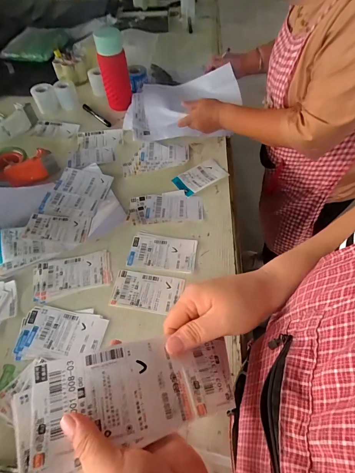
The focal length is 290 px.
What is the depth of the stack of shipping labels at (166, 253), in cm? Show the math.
Endpoints: (130, 249), (195, 258)
Real size ≈ 13.9 cm
Size in pixels = √((195 − 130)² + (258 − 249)²) = 66 px
Depth = focal length × real size / size in pixels = 290 × 13.9 / 66 = 61.1 cm
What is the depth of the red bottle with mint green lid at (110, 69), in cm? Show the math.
Endpoints: (105, 26), (121, 112)
Real size ≈ 26.6 cm
Size in pixels = √((121 − 105)² + (112 − 26)²) = 87 px
Depth = focal length × real size / size in pixels = 290 × 26.6 / 87 = 88.7 cm
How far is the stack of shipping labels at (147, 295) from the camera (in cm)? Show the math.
Endpoints: (113, 286), (179, 297)
Real size ≈ 12.8 cm
Size in pixels = √((179 − 113)² + (297 − 286)²) = 67 px
Depth = focal length × real size / size in pixels = 290 × 12.8 / 67 = 55.4 cm
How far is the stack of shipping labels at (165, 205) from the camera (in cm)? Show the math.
Endpoints: (129, 210), (202, 204)
Real size ≈ 17.3 cm
Size in pixels = √((202 − 129)² + (210 − 204)²) = 73 px
Depth = focal length × real size / size in pixels = 290 × 17.3 / 73 = 68.7 cm
